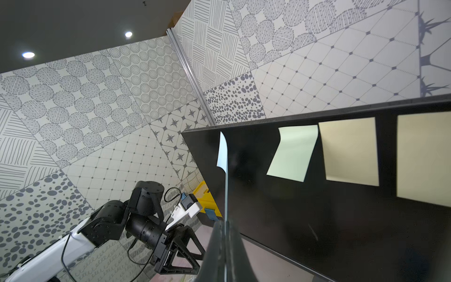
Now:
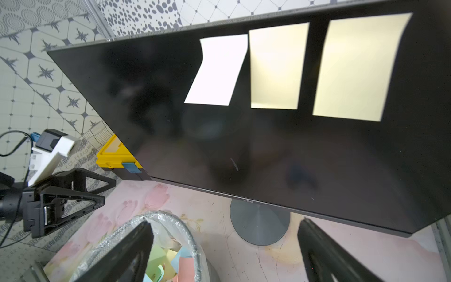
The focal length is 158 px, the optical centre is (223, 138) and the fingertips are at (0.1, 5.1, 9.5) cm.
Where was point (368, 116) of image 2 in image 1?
out of view
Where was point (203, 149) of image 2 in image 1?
[276, 208]
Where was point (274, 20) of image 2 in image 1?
[340, 115]
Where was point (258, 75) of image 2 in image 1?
[331, 154]
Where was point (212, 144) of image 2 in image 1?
[287, 206]
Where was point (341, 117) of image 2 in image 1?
[434, 204]
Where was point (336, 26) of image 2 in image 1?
[405, 120]
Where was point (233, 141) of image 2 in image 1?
[310, 207]
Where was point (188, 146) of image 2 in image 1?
[260, 202]
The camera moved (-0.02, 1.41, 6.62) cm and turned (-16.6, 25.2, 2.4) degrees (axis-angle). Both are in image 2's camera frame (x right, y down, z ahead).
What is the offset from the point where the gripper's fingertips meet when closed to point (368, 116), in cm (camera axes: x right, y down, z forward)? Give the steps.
Same point in image 1: out of view, so can't triangulate
Depth ~ 16.8 cm
Right of the camera ~ 15.5 cm
Down from the camera ~ -2.2 cm
Offset = (right, down, depth) - fingertips = (15.5, -2.2, 16.8) - (0.1, 5.1, 9.5) = (15.4, -7.3, 7.3) cm
Would closing now pinch that exact spot? no
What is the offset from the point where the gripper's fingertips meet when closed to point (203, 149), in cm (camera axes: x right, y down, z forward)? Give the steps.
Same point in image 1: (276, 208)
Lens distortion: small
Corrected for the turn = (276, 208) rotated by (16.6, -25.2, -2.4) degrees = (205, 155)
Disparity in y = 155 - 149 = 6 px, too small to triangulate
Depth ~ 31.1 cm
Right of the camera ~ -4.0 cm
Down from the camera ~ 2.0 cm
Offset = (right, down, depth) - fingertips = (-4.0, 2.0, 31.1) - (0.1, 5.1, 9.5) = (-4.1, -3.1, 21.6) cm
Would closing now pinch that exact spot? no
